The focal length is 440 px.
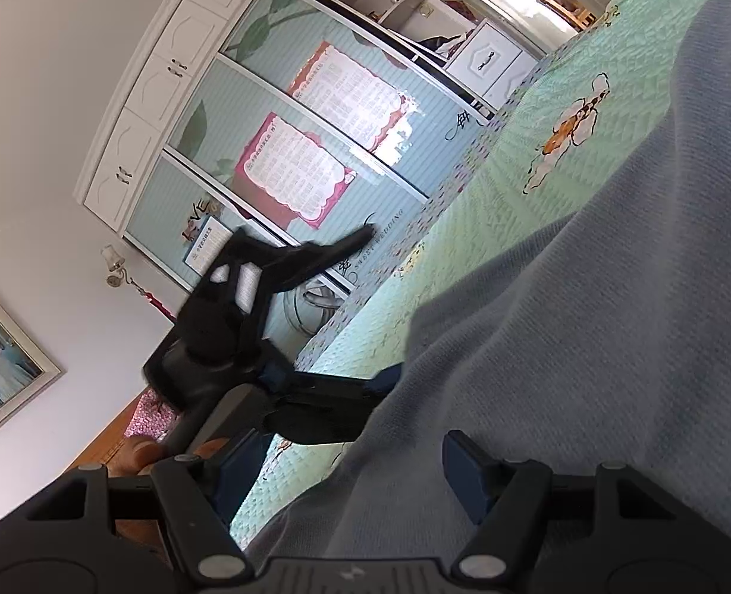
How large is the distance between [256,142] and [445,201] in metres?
1.810

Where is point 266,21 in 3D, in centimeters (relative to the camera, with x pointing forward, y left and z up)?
(220.7, 56.9, 163.8)

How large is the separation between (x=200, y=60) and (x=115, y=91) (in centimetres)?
69.6

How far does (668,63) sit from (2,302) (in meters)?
2.746

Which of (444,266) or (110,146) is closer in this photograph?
(444,266)

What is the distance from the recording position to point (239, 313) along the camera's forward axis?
227 millimetres

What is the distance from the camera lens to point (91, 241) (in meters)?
2.631

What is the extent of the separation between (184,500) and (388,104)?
2485 mm

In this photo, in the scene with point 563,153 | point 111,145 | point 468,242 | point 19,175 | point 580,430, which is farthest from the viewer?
point 111,145

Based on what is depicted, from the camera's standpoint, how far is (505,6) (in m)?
3.411

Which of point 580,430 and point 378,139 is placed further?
point 378,139

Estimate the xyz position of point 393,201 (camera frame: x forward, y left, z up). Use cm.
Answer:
(248.0, -15.8, 54.0)

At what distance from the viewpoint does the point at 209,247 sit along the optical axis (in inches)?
109.82

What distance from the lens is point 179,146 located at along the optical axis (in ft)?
8.402

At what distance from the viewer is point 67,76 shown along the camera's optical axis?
201.0cm

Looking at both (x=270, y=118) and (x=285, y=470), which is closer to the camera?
(x=285, y=470)

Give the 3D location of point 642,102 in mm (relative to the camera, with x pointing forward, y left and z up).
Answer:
(245, -192, 140)

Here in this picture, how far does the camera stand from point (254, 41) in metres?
2.263

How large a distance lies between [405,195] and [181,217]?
1.472 meters

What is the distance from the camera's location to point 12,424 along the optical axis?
1.502 m

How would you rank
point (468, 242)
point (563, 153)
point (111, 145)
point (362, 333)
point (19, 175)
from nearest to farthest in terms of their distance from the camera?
point (563, 153) < point (468, 242) < point (362, 333) < point (19, 175) < point (111, 145)

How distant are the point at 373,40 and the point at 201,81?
1.070m

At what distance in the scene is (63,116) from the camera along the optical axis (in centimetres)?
220.4
